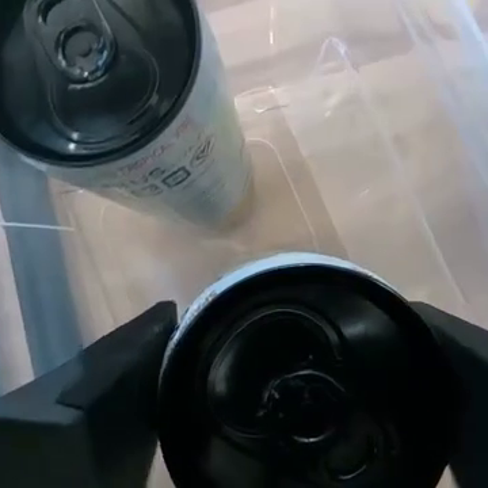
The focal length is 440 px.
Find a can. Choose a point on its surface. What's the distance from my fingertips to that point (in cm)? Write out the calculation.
Where the fingertips would meet: pixel (299, 324), depth: about 11.0 cm
Can: pixel (302, 399), depth: about 7.7 cm
Ahead = object depth - fingertip depth = 7.7 - 11.0 = -3.3 cm
Right of the fingertips: about -0.2 cm
Down from the fingertips: about 0.7 cm
Distance = sqrt(ahead^2 + right^2 + down^2) = sqrt((-3.3)^2 + (-0.2)^2 + 0.7^2) = 3.4 cm
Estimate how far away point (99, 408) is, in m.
0.06
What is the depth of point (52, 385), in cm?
6.5
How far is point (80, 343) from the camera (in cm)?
24.9
